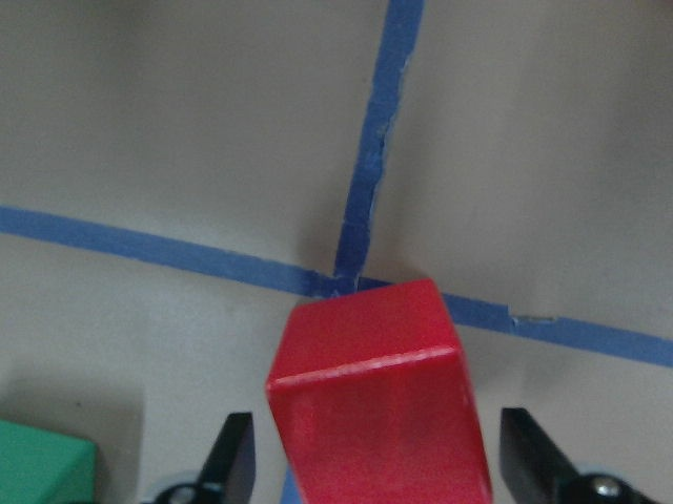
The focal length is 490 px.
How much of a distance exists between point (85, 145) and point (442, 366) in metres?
0.128

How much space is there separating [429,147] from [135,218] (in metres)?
0.098

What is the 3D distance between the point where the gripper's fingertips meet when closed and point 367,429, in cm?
4.3

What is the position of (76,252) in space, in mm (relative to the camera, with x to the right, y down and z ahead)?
(-89, 0, 166)

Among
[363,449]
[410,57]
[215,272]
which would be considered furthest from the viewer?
[215,272]

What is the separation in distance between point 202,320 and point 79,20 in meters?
0.101

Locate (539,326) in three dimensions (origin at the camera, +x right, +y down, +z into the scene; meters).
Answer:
(0.067, 0.025, 0.162)

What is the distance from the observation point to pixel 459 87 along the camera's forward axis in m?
0.143

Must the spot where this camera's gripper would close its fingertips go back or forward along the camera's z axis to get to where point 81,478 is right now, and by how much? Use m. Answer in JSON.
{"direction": "forward", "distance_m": 0.019}

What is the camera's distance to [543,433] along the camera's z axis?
0.430 feet

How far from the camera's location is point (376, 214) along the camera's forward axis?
0.156 m

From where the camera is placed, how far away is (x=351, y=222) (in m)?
0.157

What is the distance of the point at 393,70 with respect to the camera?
143 mm

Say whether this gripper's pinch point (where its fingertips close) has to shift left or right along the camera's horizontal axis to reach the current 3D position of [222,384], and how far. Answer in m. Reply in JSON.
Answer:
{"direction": "left", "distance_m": 0.054}

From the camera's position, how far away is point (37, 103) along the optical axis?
15.3cm

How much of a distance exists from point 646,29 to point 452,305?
97 millimetres

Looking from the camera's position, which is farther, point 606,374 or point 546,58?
point 606,374

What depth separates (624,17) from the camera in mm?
135

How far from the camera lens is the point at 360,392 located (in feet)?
0.385

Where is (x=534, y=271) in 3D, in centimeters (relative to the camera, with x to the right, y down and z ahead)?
(6.3, 0.6, 15.7)

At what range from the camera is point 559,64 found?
13.9 centimetres

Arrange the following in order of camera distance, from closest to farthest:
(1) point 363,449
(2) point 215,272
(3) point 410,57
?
(1) point 363,449 → (3) point 410,57 → (2) point 215,272

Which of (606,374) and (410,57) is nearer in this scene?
(410,57)

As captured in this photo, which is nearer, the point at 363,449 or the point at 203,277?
the point at 363,449

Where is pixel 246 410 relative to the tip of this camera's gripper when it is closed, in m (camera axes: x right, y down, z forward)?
(-0.045, 0.000, 0.019)

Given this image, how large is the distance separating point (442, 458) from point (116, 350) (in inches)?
4.72

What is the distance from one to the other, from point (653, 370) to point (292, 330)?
0.401 feet
